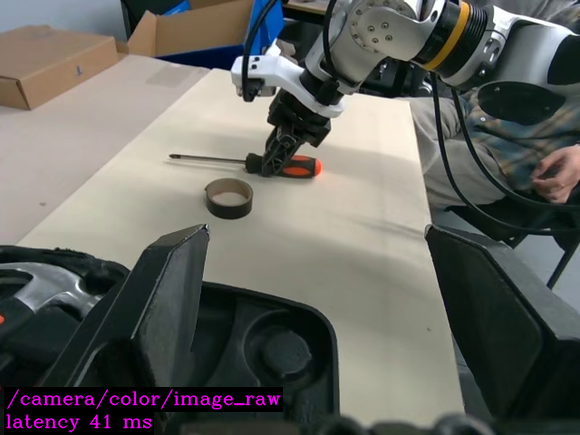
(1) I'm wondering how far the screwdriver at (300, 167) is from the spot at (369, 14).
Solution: About 18.8 centimetres
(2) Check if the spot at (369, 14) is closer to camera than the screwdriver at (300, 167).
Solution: Yes
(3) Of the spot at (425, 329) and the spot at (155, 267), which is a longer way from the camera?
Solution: The spot at (425, 329)
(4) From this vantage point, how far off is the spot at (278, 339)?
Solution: About 24.4 centimetres
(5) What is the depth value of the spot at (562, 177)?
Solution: About 75.7 centimetres
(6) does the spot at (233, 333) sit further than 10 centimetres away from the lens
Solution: Yes
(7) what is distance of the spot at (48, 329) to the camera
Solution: About 22.7 centimetres
